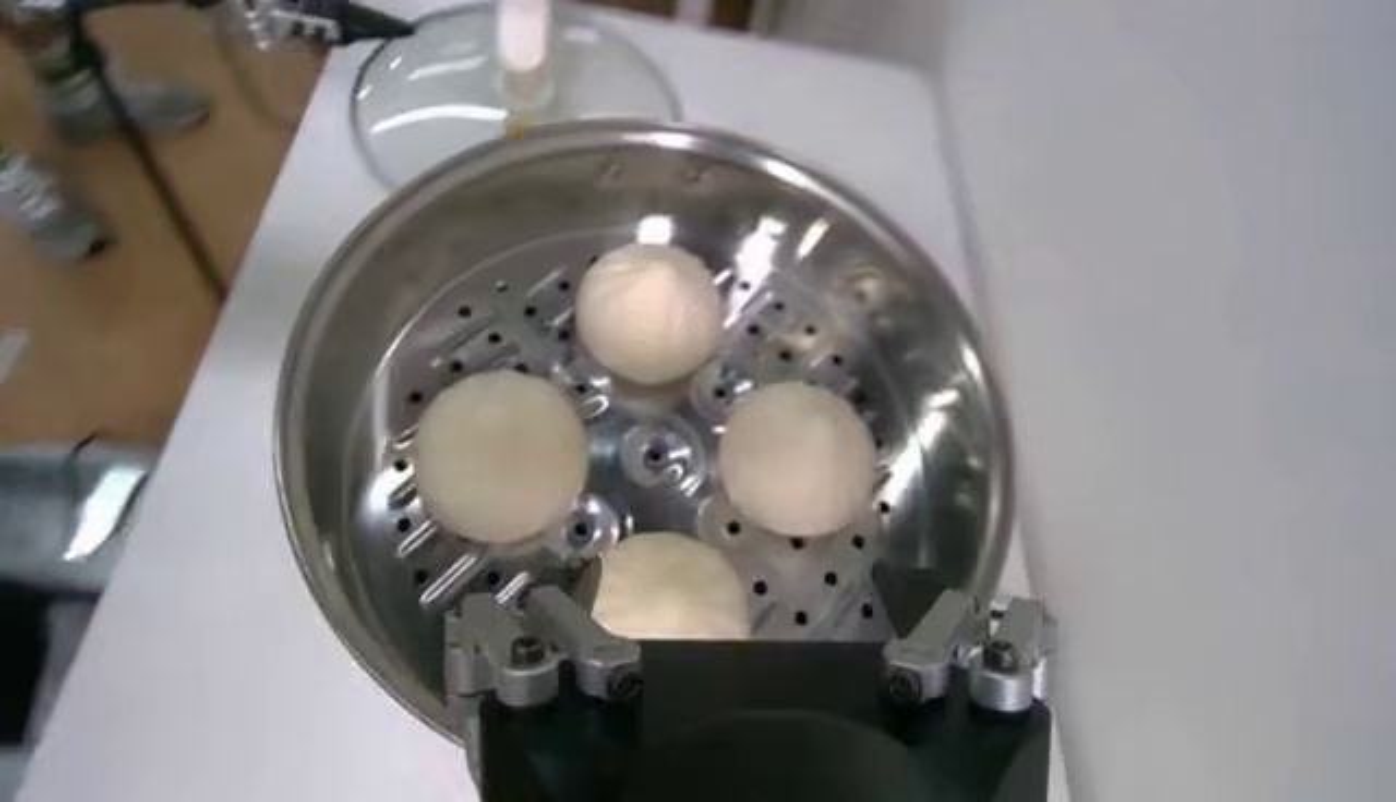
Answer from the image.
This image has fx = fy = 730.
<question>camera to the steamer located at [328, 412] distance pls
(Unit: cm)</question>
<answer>29.2</answer>
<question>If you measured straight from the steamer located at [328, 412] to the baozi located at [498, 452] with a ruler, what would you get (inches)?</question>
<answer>2.8</answer>
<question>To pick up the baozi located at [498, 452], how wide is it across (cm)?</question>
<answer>7.3</answer>
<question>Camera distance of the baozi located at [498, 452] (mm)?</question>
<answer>294</answer>
